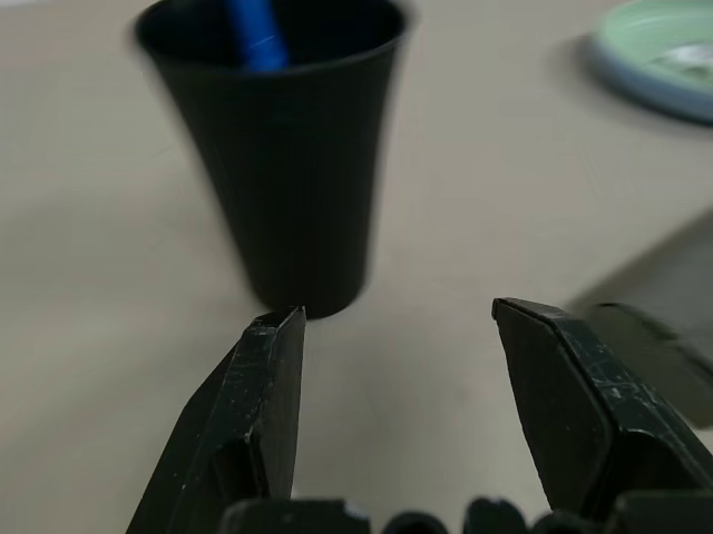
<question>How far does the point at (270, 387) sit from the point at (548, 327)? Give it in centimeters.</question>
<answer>5.0 cm</answer>
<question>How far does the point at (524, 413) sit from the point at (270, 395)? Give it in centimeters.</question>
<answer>5.2 cm</answer>
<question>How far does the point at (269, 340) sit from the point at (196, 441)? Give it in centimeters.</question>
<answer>2.1 cm</answer>
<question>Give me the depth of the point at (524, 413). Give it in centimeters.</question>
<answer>8.8 cm</answer>
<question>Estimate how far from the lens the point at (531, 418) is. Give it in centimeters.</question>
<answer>8.4 cm</answer>
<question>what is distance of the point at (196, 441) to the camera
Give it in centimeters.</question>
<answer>6.0 cm</answer>
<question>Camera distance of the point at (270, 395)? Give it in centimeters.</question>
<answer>6.7 cm</answer>
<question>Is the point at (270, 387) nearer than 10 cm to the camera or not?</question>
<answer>Yes</answer>
